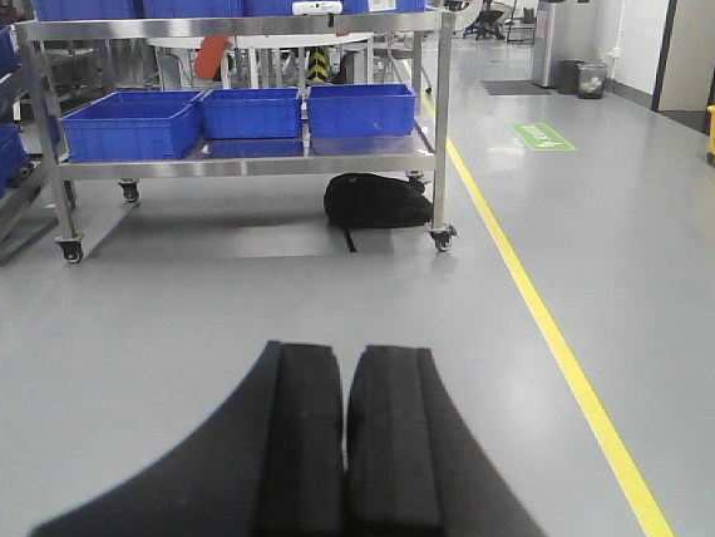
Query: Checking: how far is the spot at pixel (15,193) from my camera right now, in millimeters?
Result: 2484 mm
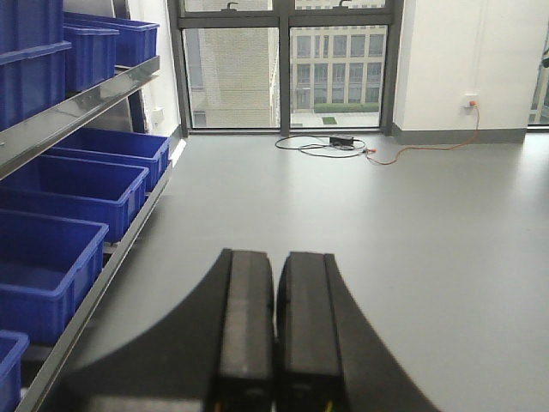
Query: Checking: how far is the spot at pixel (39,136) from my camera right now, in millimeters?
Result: 943 mm
